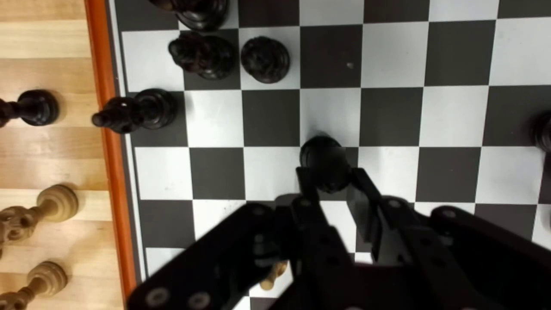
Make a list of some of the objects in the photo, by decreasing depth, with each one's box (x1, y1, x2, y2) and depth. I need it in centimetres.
1. wooden chess piece: [0, 261, 68, 310], 26.8 cm
2. wooden chess piece: [0, 185, 78, 257], 25.1 cm
3. chessboard: [108, 0, 551, 282], 20.6 cm

